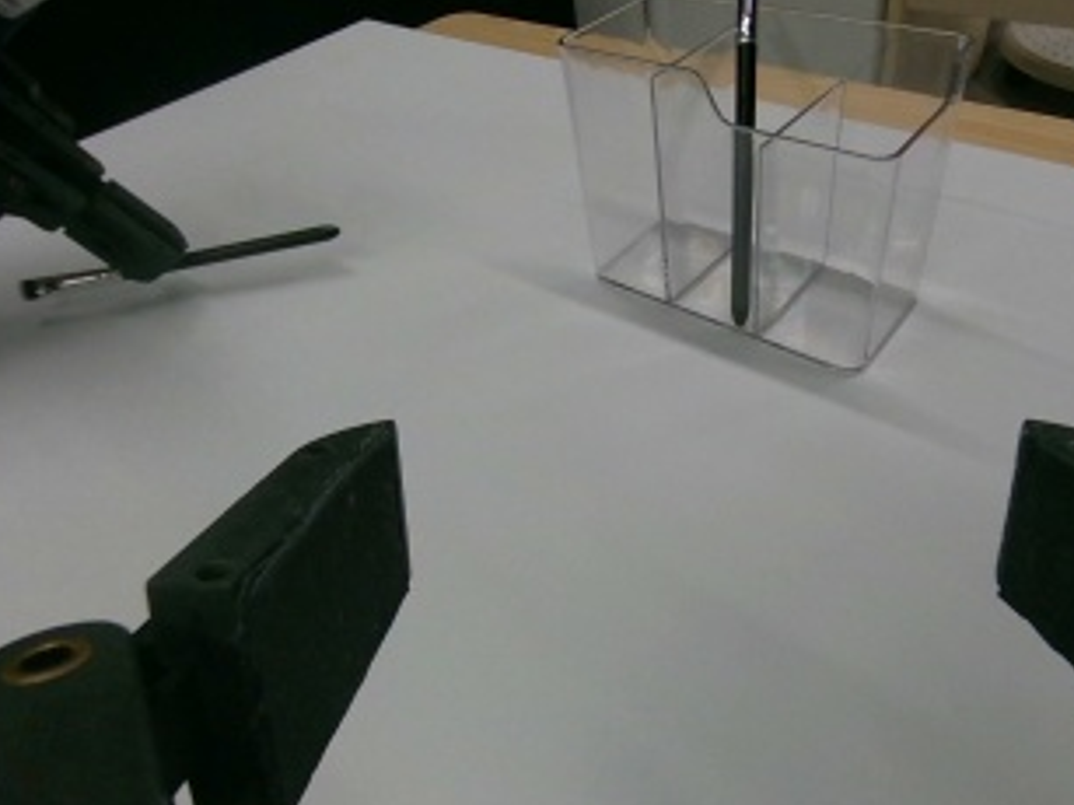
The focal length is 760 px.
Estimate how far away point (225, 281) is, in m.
0.363
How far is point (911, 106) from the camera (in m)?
0.256
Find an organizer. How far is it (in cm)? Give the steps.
Location: (862, 82)
Endpoints: (580, 155), (937, 206)
Size in the image = √((937 - 580)² + (206 - 155)²) = 361 px
Real size ≈ 13.1 cm
Distance = focal length × real size / size in the image = 760 × 13.1 / 361 = 27.6 cm
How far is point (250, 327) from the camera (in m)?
0.334
